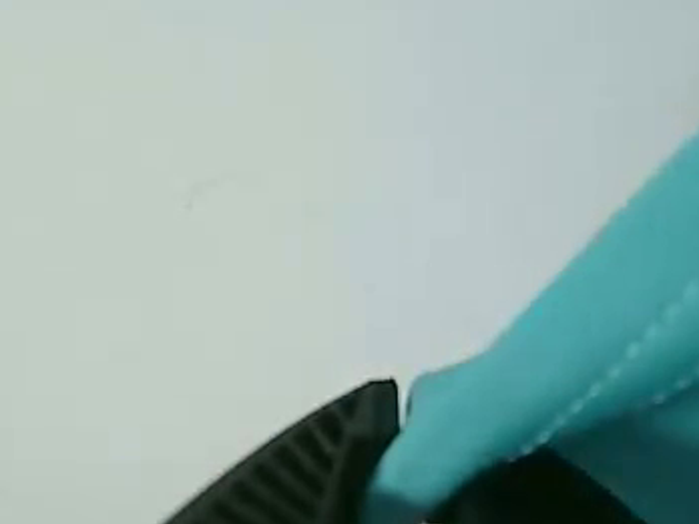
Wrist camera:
Looking through the camera, pixel (x=31, y=466) is about 391 millimetres away.
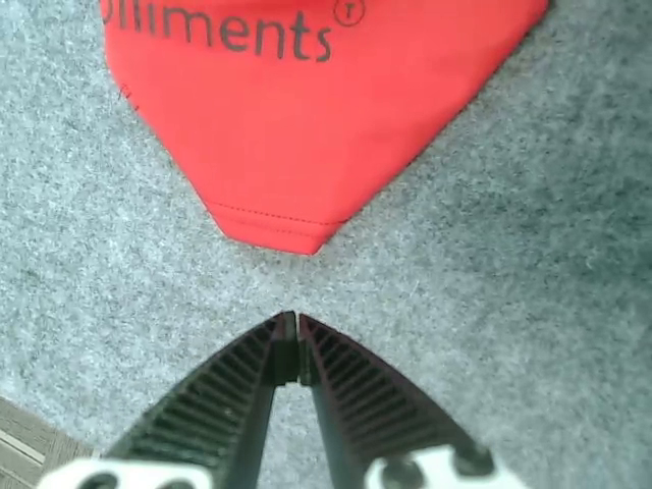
Looking through the camera, pixel (x=118, y=62) is about 191 millimetres away.
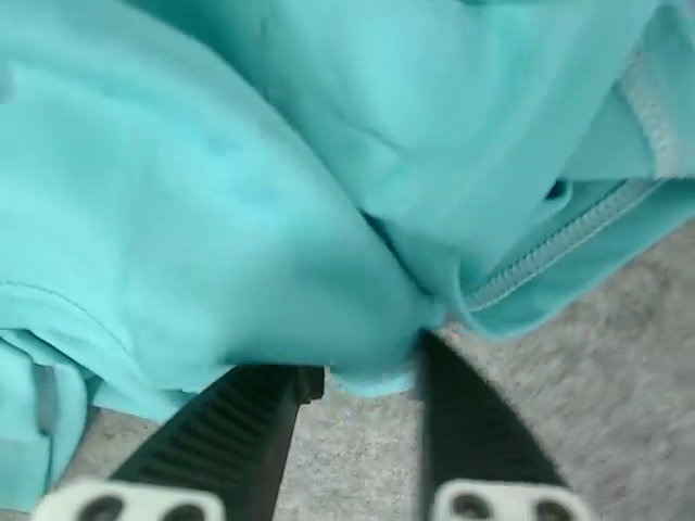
Looking through the camera, pixel (x=263, y=370) is about 112 millimetres away.
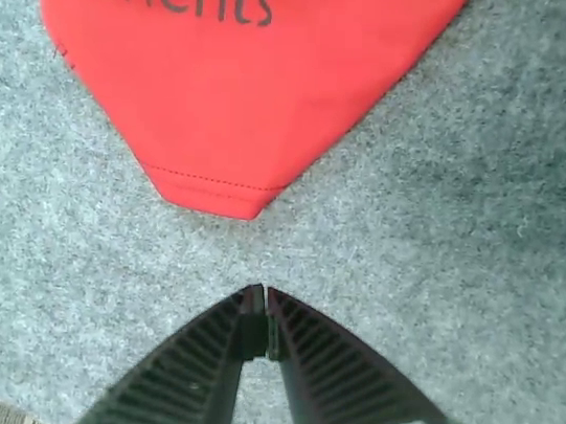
Looking through the camera, pixel (x=556, y=223) is about 184 millimetres away.
